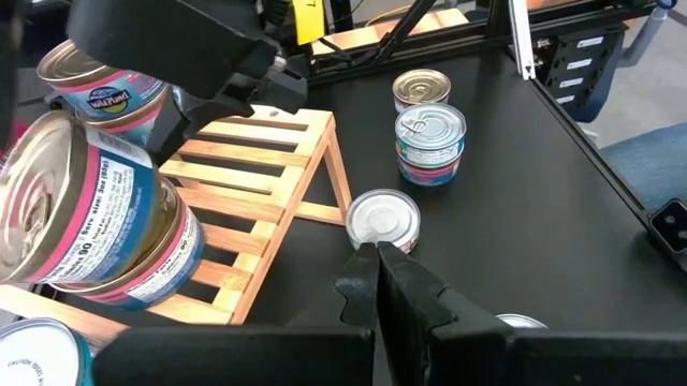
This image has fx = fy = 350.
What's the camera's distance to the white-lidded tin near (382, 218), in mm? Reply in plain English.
Measured from the camera, the white-lidded tin near (382, 218) is 401 millimeters away.

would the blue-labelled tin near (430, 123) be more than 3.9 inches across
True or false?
False.

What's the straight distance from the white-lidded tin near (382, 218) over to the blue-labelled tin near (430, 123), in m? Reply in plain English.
Between the white-lidded tin near (382, 218) and the blue-labelled tin near (430, 123), the distance is 0.13 meters.

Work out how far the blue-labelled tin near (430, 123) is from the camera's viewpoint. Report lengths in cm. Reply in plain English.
Along the camera's viewing axis, the blue-labelled tin near (430, 123) is 42 centimeters out.

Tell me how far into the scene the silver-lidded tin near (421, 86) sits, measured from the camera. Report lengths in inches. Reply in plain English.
The silver-lidded tin near (421, 86) has a depth from the camera of 21 inches.

